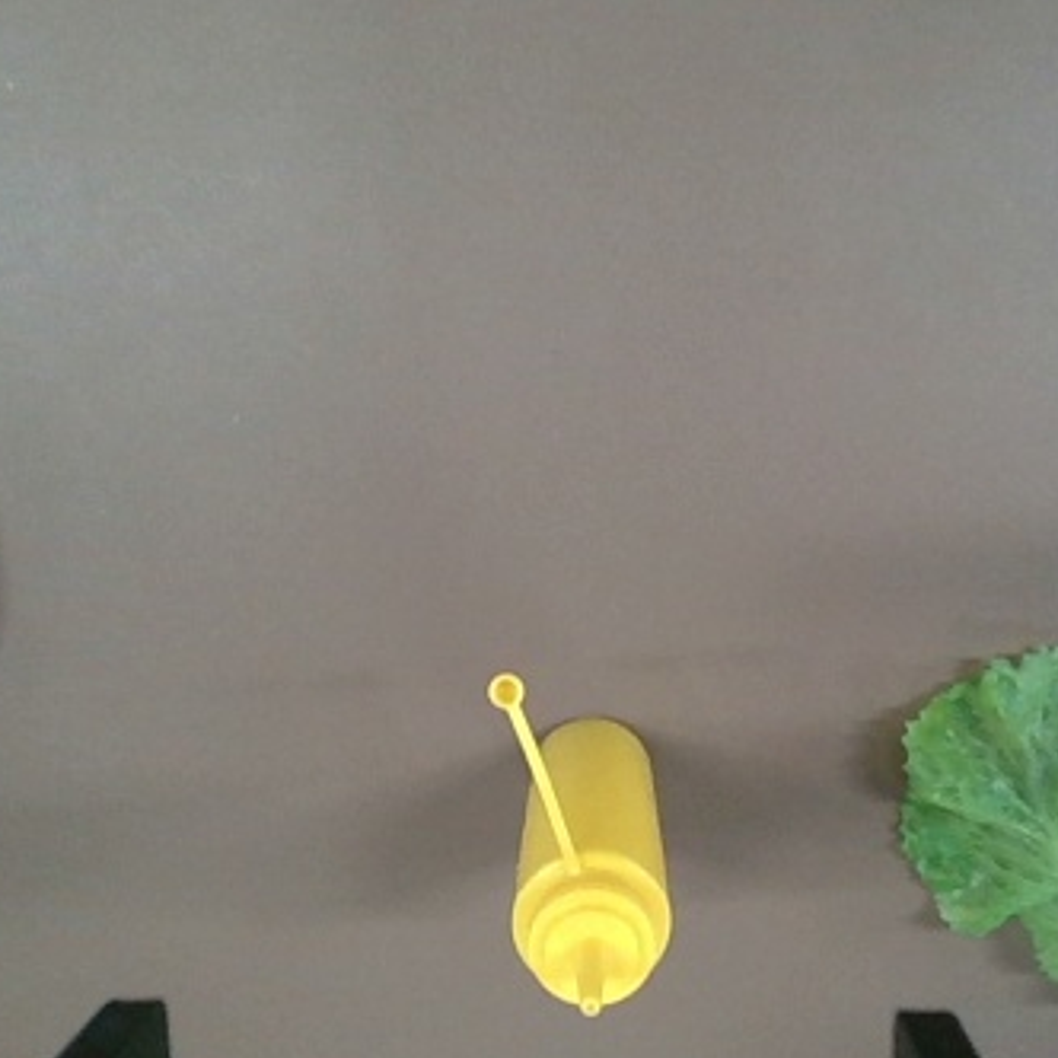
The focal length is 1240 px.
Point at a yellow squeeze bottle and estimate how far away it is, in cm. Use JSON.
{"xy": [591, 871], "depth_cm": 36.6}
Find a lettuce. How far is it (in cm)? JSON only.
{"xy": [1037, 760], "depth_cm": 49.2}
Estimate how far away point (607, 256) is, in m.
0.462
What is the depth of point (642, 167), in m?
0.455
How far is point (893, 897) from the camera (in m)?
0.520
